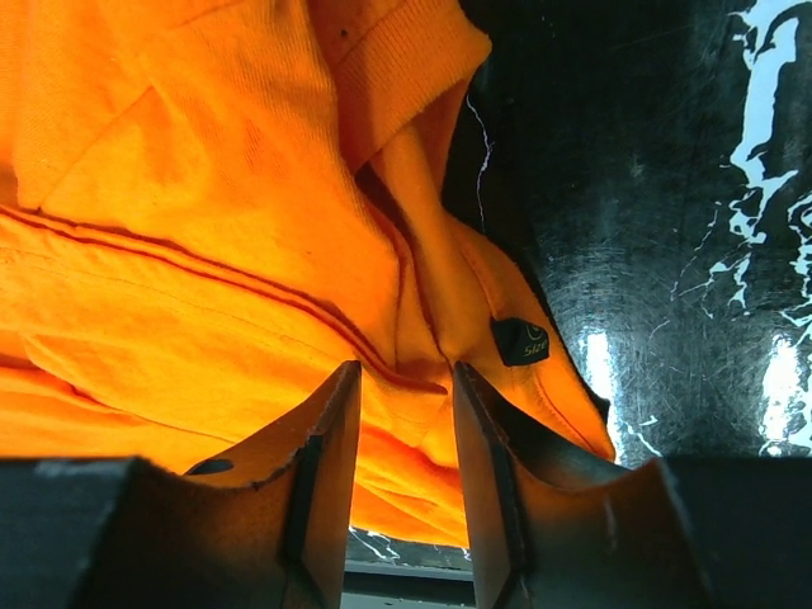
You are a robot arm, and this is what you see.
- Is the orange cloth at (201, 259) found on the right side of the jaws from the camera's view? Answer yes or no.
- no
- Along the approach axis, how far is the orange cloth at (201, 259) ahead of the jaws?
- 0.032 metres
